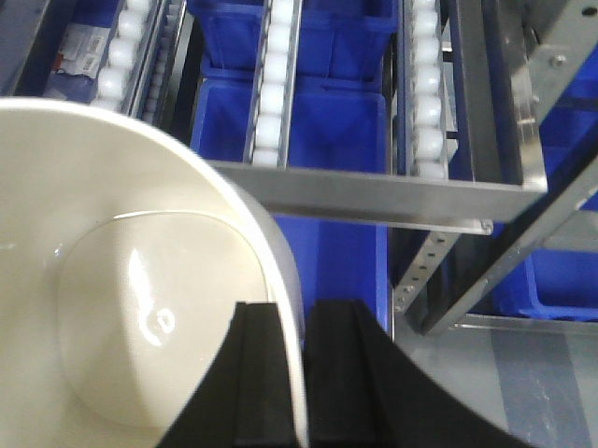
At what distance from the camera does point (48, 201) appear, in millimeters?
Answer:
Close to 154mm.
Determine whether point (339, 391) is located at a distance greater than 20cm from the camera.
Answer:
no
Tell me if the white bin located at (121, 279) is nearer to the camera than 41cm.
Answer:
yes
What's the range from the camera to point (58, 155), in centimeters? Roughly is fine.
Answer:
It's 13cm away.
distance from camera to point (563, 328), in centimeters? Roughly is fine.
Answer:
The depth is 101cm.
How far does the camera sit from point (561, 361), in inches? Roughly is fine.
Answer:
Its depth is about 45in.
